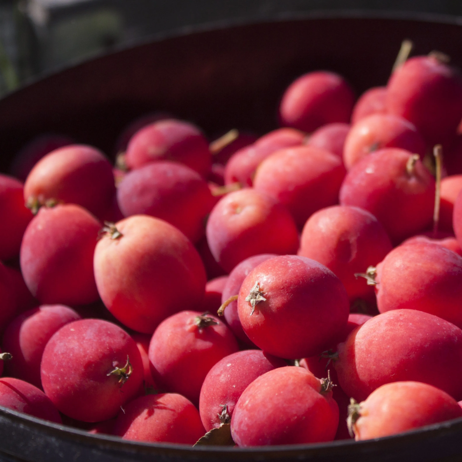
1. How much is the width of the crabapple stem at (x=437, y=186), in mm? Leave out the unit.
2
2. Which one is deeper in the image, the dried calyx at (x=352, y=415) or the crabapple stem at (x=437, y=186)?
crabapple stem
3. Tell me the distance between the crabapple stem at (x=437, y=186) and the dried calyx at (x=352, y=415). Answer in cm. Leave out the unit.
11.4
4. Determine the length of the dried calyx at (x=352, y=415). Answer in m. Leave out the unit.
0.011
